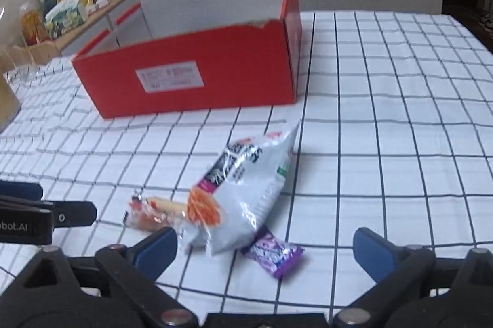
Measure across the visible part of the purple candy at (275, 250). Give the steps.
Real span ~ 2.4 cm
Opposite edges: (262, 267), (283, 241)
Apparent span = sqrt((283 - 262)**2 + (267 - 241)**2) = 33 px
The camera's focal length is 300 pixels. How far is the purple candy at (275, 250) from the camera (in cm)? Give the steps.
Distance = focal length * real span / apparent span = 300 * 2.4 / 33 = 21.8 cm
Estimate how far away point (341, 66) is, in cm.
37.9
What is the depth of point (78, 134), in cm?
38.1
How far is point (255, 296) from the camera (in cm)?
19.8
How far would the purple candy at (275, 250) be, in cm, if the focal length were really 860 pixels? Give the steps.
Distance = focal length * real span / apparent span = 860 * 2.4 / 33 = 62.5 cm
